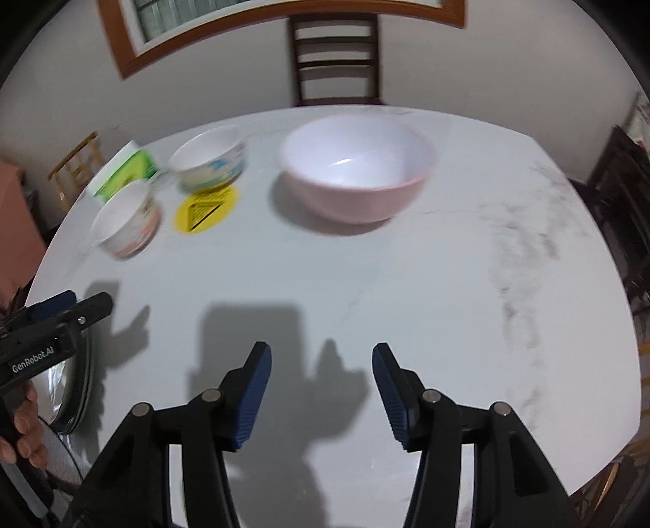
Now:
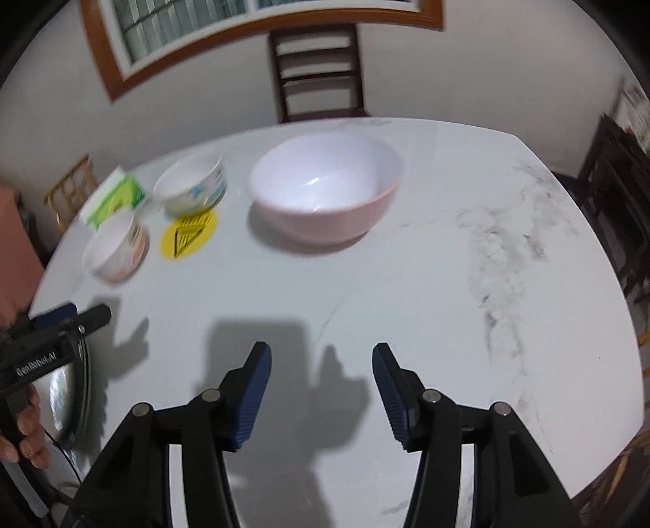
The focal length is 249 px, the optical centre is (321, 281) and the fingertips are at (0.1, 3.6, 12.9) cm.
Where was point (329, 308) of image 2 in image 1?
[352, 292]
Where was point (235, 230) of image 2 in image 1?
[254, 207]
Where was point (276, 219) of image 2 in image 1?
[305, 193]
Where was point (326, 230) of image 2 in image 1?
[355, 209]
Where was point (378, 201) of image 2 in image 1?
[409, 186]
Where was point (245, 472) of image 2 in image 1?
[242, 464]
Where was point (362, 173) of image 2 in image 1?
[389, 158]
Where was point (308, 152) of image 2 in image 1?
[337, 133]
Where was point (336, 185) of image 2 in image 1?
[363, 167]
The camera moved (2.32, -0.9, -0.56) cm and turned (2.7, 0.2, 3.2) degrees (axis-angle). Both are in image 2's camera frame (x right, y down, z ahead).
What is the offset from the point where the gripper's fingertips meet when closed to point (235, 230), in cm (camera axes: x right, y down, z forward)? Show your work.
Same point in image 1: (254, 207)
Lens distortion: too large to triangulate
Depth ≈ 30.5 cm
Right of the camera ≈ -11.2 cm
Down from the camera ≈ -6.7 cm
From the fingertips = (right, down, depth) - fingertips = (-11.2, -6.7, 30.5) - (0.1, 3.6, 12.9) = (-11.3, -10.3, 17.6) cm
If I closed now, would that point be between the fingertips? no
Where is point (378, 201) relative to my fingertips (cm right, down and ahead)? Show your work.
Same point in image 1: (409, 186)
Lens distortion: too large to triangulate
Depth ≈ 20.3 cm
Right of the camera ≈ 4.9 cm
Down from the camera ≈ -6.9 cm
From the fingertips = (right, down, depth) - fingertips = (4.9, -6.9, 20.3) - (0.1, 3.6, 12.9) = (4.8, -10.5, 7.4) cm
If I closed now, would that point be between the fingertips? no
